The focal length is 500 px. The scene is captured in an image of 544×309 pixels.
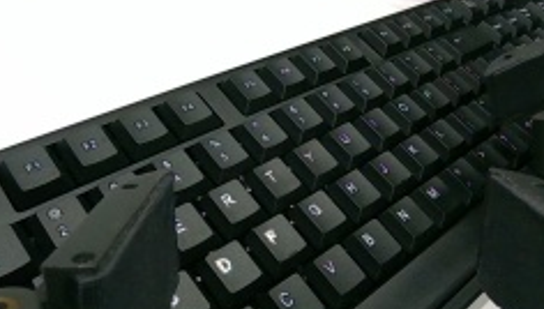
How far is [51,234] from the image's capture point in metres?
0.143

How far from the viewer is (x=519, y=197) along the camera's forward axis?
84 millimetres

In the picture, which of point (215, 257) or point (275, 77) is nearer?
point (215, 257)

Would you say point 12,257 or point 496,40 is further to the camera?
point 496,40

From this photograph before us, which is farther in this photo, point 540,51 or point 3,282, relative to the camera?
point 540,51

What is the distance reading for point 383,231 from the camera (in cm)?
17.3

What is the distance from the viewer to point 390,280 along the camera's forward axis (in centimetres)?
16.2

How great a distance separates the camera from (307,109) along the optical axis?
0.656ft

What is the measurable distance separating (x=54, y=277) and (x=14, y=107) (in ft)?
0.499

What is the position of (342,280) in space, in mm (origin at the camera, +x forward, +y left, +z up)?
(156, -22, -40)

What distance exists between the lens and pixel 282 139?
0.186m

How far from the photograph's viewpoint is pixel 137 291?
3.14 inches

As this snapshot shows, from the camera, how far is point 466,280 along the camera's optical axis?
0.173m

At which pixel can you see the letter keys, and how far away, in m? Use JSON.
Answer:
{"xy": [337, 268], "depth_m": 0.159}

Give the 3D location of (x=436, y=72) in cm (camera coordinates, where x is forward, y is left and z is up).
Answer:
(24.3, -8.1, 4.0)

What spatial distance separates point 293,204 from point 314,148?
25 millimetres

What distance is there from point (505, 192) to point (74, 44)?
0.199 m

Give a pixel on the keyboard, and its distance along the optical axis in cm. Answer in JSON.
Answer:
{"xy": [310, 169], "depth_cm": 18.1}

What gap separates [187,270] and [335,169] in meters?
0.066
